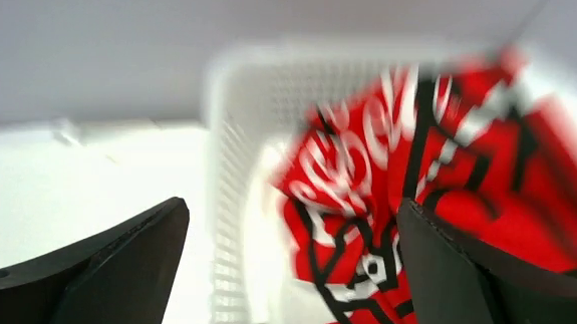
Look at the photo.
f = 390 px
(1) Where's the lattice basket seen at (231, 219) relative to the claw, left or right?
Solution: left
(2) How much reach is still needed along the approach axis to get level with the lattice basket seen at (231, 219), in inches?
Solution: 3.1in
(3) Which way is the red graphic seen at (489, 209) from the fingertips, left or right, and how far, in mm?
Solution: right: 107mm
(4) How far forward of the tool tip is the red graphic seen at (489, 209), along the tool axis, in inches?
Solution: 1.5in
